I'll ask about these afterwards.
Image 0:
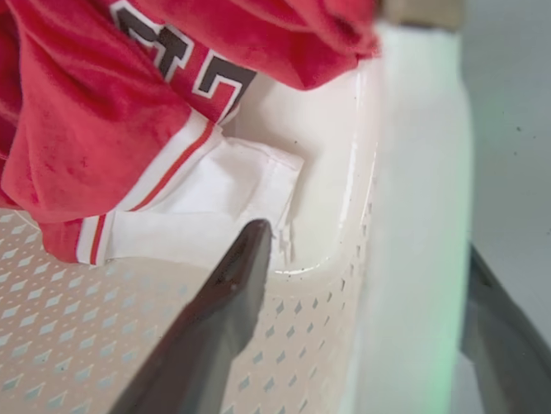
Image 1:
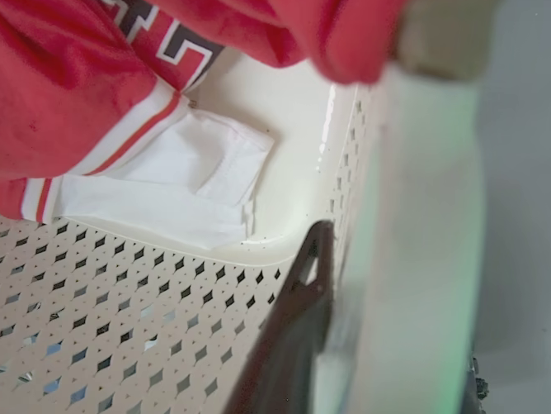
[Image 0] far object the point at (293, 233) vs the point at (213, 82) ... the point at (293, 233)
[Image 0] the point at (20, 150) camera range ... 19.1 cm
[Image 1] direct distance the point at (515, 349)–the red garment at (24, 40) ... 59.5 cm
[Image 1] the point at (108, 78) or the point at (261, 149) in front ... the point at (108, 78)
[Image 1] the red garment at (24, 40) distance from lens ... 16.8 cm
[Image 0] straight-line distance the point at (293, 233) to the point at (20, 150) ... 13.7 cm
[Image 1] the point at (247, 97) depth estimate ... 23.5 cm
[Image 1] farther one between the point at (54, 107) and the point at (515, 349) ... the point at (515, 349)
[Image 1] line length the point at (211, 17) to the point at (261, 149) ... 9.3 cm
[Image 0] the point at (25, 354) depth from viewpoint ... 23.4 cm
